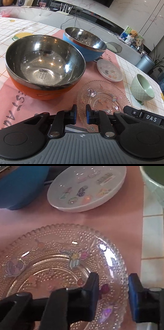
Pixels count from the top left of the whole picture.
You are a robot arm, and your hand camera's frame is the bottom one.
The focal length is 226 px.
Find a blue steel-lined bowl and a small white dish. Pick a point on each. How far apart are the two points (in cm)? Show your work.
Blue steel-lined bowl: pixel (9, 173), depth ≈ 21.7 cm
Small white dish: pixel (87, 188), depth ≈ 25.9 cm
Offset across the image ≈ 8.1 cm
Depth offset = 25.9 − 21.7 = 4.2 cm
Total distance = √(offset across the image² + depth offset²) = √(8.1² + 4.2²) = 9.1 cm
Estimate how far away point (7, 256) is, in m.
0.212
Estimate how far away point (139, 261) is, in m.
0.180
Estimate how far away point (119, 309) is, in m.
0.138
